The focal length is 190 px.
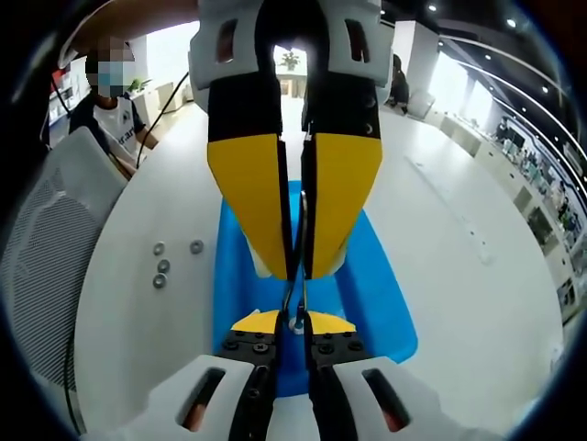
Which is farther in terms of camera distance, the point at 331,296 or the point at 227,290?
the point at 331,296

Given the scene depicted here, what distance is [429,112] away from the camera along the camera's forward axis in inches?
80.57

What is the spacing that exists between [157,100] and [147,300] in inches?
153.28

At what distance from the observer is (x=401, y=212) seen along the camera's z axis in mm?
246

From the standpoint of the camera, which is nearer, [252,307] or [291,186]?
[252,307]

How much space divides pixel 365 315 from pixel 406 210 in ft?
0.582

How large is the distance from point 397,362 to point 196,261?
0.616 ft

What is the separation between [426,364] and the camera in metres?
0.114

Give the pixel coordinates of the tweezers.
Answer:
[304, 290]

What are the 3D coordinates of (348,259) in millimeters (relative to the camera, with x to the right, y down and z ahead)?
(50, 34, 179)

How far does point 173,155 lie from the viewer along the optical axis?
0.305 metres

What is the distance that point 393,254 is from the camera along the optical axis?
19.8 centimetres

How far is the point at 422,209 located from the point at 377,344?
0.223 metres

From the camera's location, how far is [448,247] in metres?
0.210

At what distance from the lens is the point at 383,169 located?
32.1 cm

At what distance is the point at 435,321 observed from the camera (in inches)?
5.64

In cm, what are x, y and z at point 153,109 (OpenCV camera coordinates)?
(-237.7, -191.0, 214.9)
